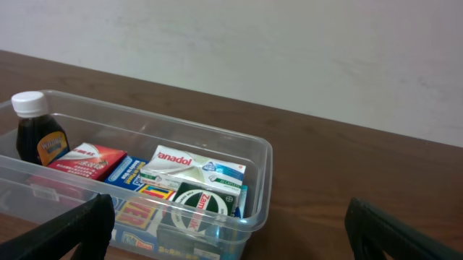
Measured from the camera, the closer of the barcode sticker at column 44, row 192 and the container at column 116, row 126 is the barcode sticker.
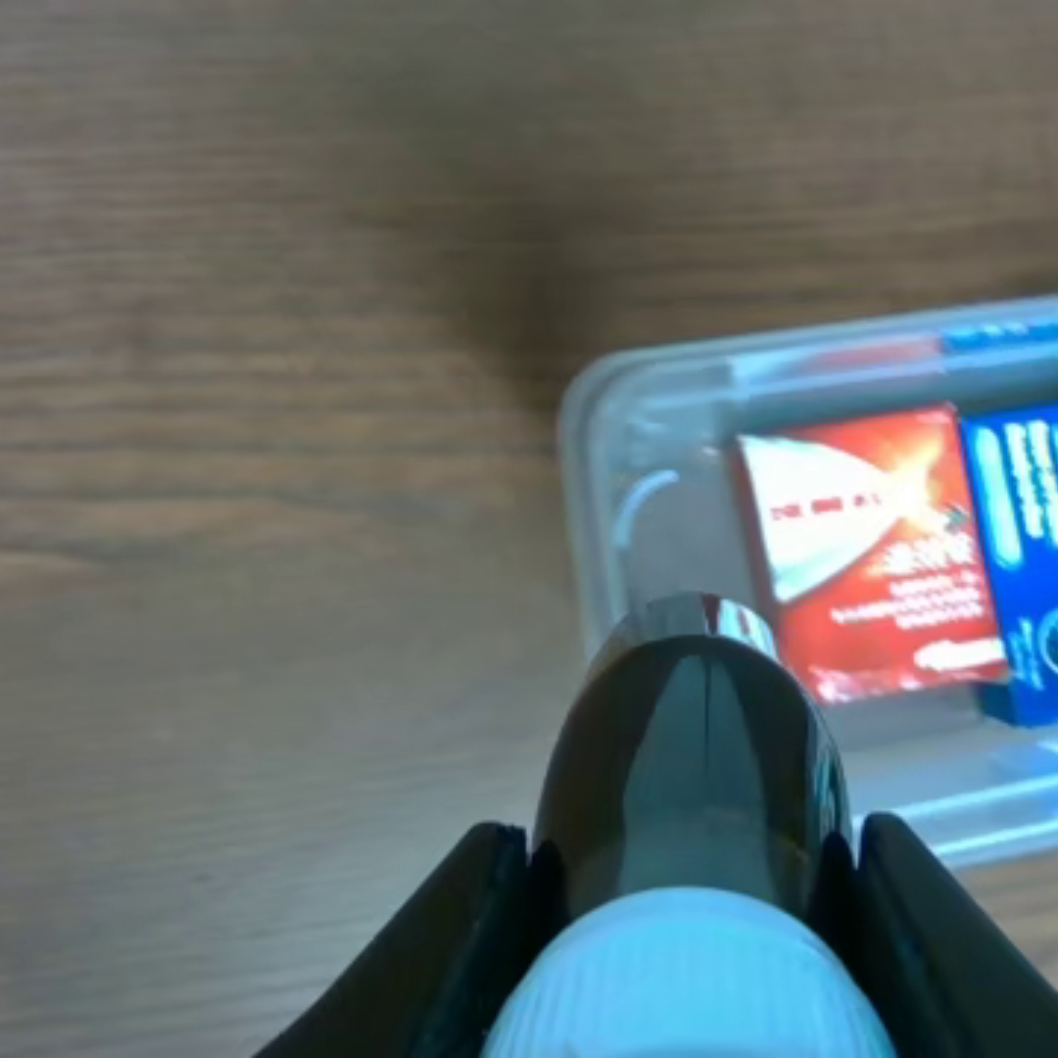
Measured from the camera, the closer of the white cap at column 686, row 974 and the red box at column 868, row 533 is the white cap.
